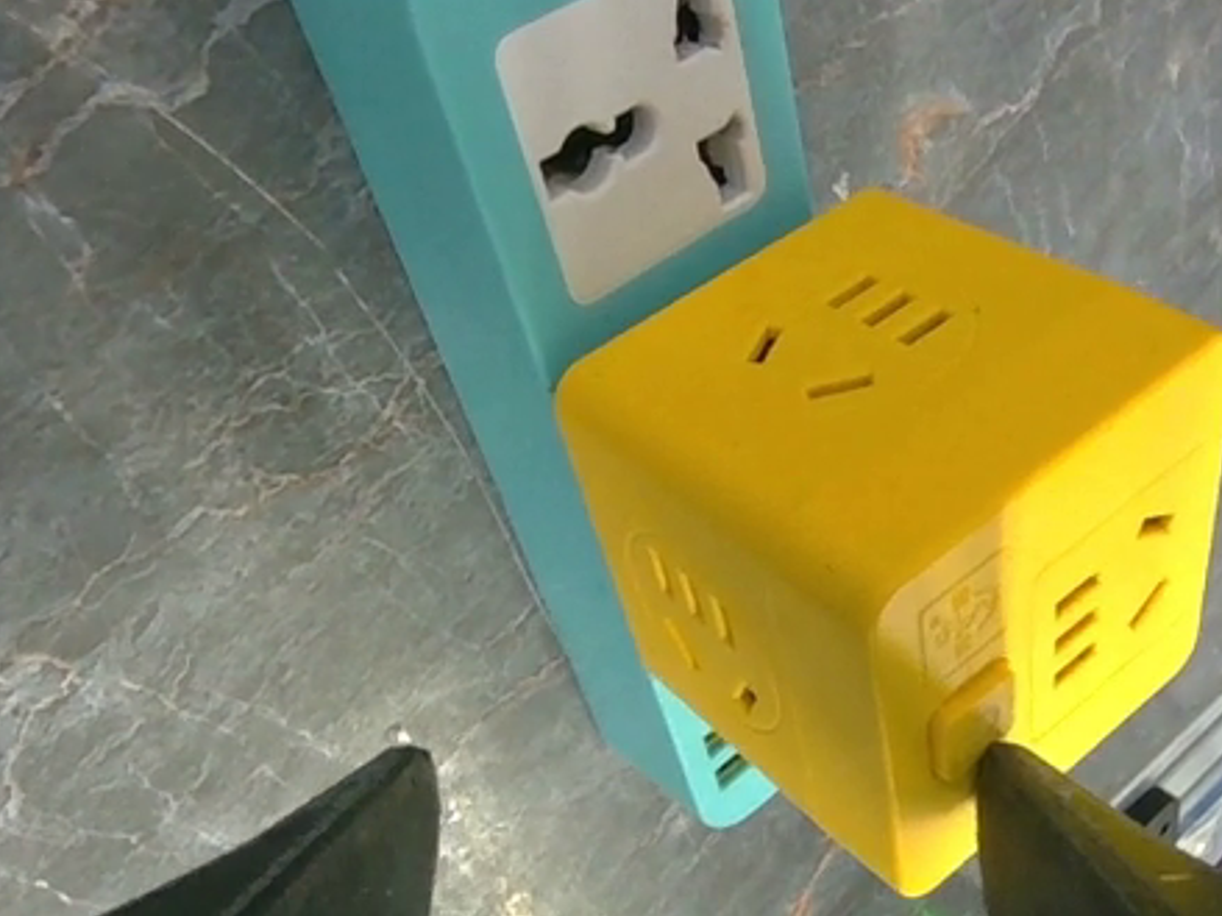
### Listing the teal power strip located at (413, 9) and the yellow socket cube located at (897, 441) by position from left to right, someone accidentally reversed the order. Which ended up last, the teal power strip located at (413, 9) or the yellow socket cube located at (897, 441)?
the teal power strip

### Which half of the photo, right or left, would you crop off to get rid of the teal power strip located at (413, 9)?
left

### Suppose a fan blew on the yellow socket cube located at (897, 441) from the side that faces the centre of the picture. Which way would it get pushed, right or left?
right

